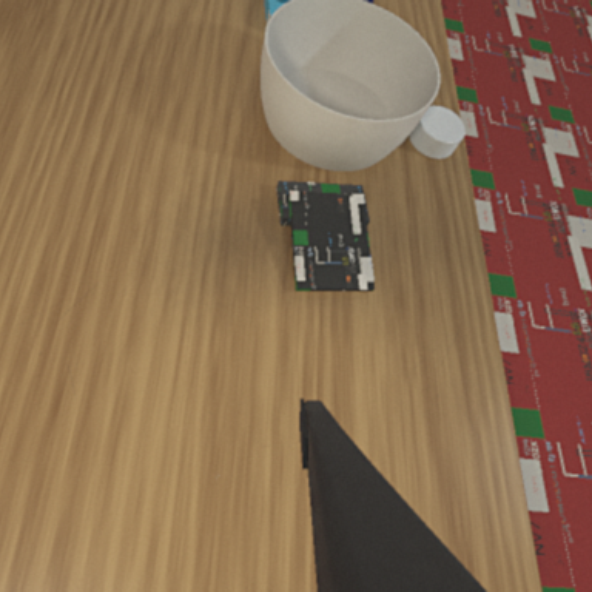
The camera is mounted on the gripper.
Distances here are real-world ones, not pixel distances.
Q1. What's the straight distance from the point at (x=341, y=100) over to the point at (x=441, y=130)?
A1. 10.7 cm

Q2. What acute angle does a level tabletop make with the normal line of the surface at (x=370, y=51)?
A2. 10 degrees

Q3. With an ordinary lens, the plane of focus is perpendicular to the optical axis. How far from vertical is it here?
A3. 60 degrees

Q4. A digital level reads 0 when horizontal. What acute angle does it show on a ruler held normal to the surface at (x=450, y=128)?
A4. 90 degrees

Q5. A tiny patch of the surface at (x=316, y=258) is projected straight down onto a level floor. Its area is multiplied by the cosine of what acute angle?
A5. 10 degrees

